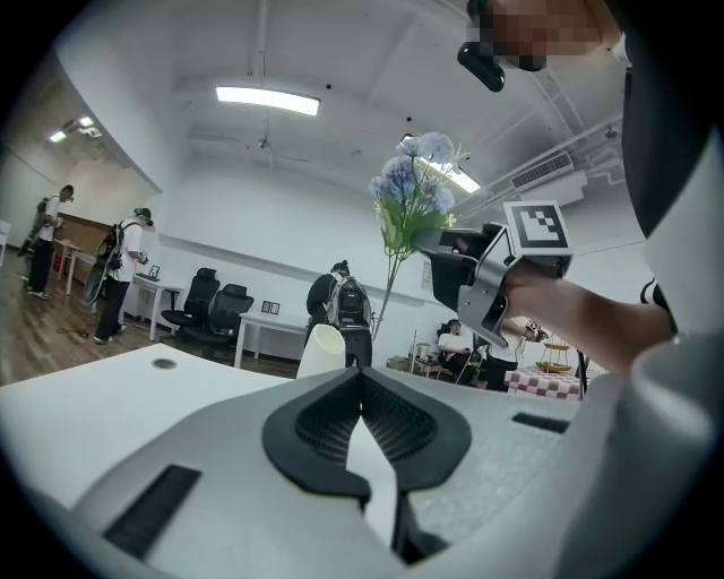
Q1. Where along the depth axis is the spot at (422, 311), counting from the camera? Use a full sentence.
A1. As far as I can tell, the spot at (422, 311) is 3.16 metres from the camera.

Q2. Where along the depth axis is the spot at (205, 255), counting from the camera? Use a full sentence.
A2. As far as I can tell, the spot at (205, 255) is 2.04 metres from the camera.

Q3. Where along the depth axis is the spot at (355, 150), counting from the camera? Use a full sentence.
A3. As far as I can tell, the spot at (355, 150) is 2.16 metres from the camera.

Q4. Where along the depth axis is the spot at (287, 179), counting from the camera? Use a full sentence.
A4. As far as I can tell, the spot at (287, 179) is 2.46 metres from the camera.

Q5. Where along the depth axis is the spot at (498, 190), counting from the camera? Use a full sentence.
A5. As far as I can tell, the spot at (498, 190) is 2.15 metres from the camera.

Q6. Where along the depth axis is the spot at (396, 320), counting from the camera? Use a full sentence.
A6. As far as I can tell, the spot at (396, 320) is 2.98 metres from the camera.

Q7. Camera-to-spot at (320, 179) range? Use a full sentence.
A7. From where the picture was taken, the spot at (320, 179) is about 2.63 metres away.

